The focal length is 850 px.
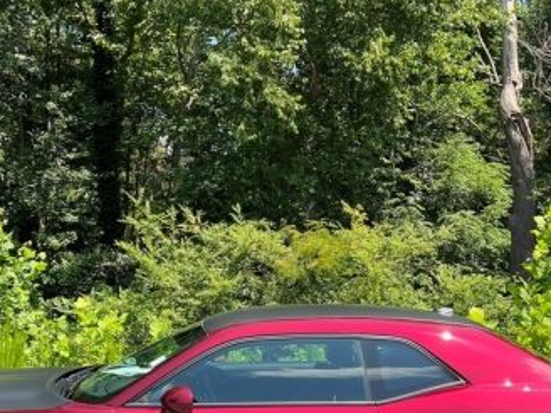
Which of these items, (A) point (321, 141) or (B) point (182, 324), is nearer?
(B) point (182, 324)

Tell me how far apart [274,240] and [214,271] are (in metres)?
0.93

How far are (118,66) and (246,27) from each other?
6318 millimetres

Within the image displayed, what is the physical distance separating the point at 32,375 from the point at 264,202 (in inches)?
552

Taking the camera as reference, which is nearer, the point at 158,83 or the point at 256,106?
the point at 256,106

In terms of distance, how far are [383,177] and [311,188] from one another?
2.39 metres

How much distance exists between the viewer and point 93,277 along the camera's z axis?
2070 centimetres

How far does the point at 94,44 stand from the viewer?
22.5 m

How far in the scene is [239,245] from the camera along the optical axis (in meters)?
11.8

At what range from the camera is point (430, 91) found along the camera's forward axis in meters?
19.6

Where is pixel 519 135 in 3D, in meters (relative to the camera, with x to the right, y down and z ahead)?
(6.76, -1.96, 23.82)

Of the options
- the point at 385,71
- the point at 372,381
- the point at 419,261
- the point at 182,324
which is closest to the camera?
the point at 372,381

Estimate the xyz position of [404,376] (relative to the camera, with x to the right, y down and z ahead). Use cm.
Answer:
(61, 80, 398)

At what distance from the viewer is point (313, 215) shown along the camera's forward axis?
1859 centimetres

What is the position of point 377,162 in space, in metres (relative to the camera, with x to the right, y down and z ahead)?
(2.31, -1.00, 19.52)

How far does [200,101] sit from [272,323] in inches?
604

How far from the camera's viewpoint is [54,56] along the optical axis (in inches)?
915

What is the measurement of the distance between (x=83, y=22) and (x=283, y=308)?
19.3 m

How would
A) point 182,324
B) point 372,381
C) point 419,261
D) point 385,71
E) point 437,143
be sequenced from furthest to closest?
point 437,143, point 385,71, point 419,261, point 182,324, point 372,381

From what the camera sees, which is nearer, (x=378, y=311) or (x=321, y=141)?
(x=378, y=311)

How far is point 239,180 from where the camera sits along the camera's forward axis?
18866mm

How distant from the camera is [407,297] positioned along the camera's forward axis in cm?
1087

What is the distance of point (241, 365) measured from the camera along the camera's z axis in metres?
4.01
